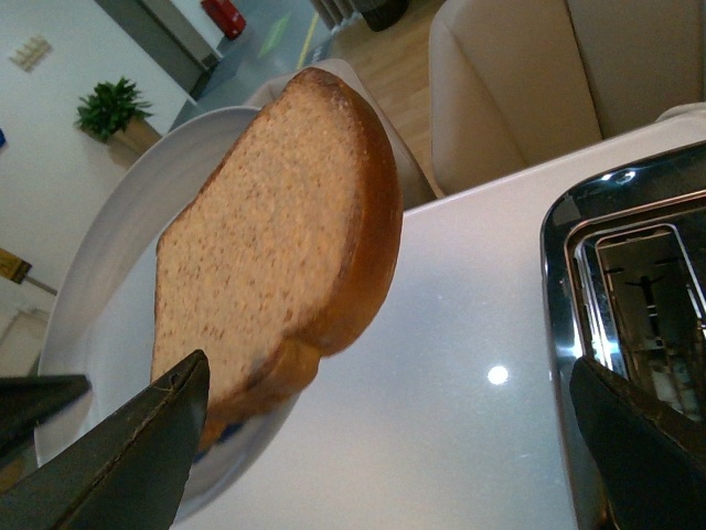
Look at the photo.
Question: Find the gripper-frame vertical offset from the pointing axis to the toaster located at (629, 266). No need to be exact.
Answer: Move 0.06 metres down.

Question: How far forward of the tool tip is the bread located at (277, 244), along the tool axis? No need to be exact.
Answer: Still 0.04 metres.

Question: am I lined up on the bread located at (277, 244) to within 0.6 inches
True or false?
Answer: false

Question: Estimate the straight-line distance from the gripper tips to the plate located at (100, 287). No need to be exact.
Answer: The gap is 0.23 metres.

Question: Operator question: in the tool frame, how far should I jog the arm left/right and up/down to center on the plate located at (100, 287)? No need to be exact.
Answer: Move the gripper 0.16 metres left and 0.07 metres down.

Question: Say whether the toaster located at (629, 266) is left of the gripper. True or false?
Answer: false

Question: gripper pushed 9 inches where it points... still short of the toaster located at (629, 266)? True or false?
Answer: false

